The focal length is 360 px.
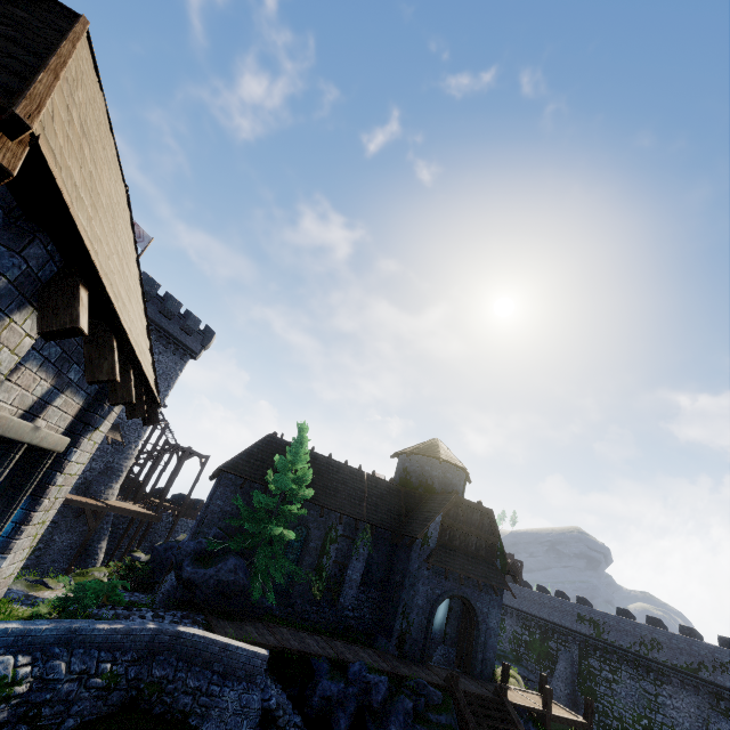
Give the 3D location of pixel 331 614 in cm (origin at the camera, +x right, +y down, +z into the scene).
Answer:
(-193, 1432, 2097)

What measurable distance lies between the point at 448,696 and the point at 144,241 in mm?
37661

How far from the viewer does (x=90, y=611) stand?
11.5 meters

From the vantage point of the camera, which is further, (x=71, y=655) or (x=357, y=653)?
(x=357, y=653)

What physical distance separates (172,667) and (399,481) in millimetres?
19051

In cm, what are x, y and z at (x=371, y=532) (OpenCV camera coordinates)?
(40, 1054, 2303)

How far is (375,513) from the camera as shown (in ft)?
78.4

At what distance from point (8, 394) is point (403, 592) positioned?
22.3 metres

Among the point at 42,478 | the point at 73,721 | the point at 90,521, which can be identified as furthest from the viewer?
the point at 90,521

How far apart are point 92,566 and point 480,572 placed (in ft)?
93.5

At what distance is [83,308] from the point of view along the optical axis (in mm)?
3115

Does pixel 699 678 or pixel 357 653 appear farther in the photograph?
pixel 699 678

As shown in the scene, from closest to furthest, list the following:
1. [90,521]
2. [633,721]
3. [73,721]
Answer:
1. [73,721]
2. [90,521]
3. [633,721]

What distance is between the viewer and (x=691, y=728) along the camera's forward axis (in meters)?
28.7

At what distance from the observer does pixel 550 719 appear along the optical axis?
18.6m

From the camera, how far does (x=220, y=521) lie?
20375mm

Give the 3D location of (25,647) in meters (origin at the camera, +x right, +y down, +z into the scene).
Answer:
(-7.92, 6.59, 8.52)

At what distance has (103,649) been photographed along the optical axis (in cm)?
984

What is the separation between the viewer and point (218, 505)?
2056cm

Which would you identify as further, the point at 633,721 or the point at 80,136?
the point at 633,721

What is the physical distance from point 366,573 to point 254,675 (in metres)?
12.1

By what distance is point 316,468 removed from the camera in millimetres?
24203

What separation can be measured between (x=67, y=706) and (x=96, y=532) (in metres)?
24.4
